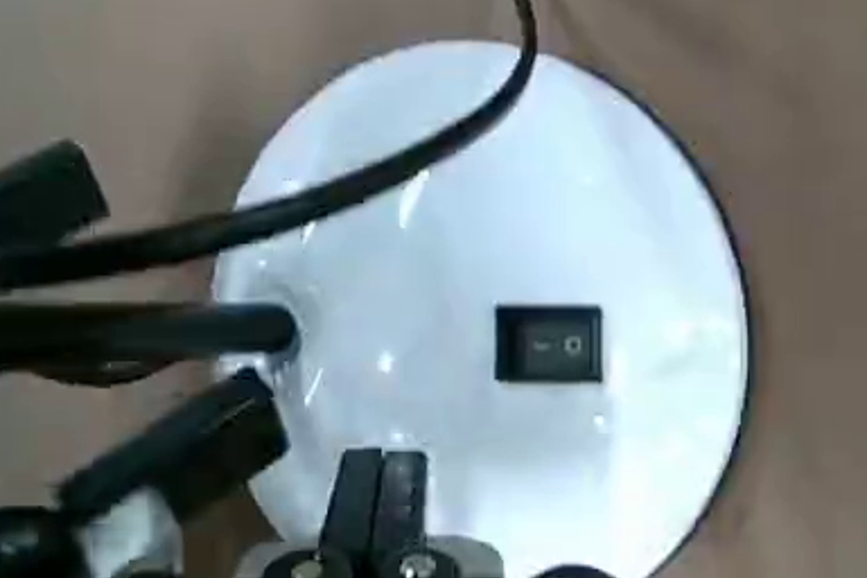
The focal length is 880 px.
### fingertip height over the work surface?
about 5.6 cm

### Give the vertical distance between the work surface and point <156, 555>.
about 6.8 cm

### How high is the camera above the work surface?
about 19.4 cm

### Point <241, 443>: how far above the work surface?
about 4.4 cm

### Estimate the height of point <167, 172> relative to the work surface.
about 0.0 cm

